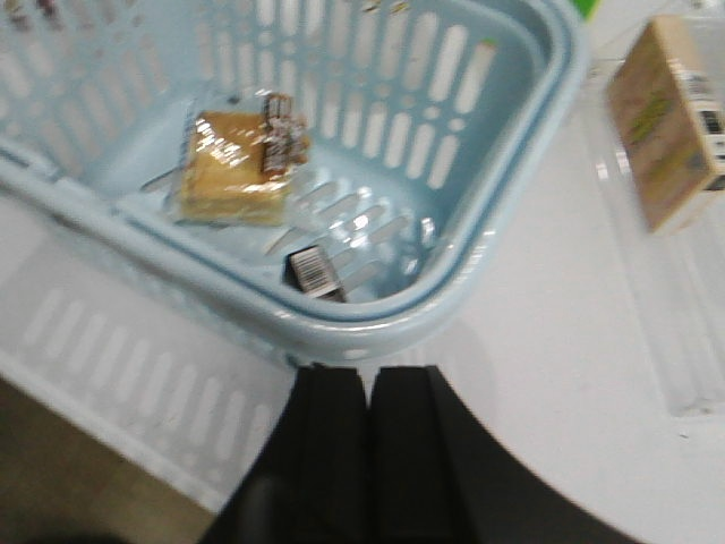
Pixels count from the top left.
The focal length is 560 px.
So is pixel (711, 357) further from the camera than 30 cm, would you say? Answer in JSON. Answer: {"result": true}
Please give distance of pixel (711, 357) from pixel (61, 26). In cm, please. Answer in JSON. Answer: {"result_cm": 49.7}
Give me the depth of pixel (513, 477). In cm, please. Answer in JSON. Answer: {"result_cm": 7.5}
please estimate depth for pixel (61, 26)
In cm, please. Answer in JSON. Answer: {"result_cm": 35.2}
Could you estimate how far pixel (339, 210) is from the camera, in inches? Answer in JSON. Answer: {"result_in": 17.4}
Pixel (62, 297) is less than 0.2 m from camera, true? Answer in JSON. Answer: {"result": false}
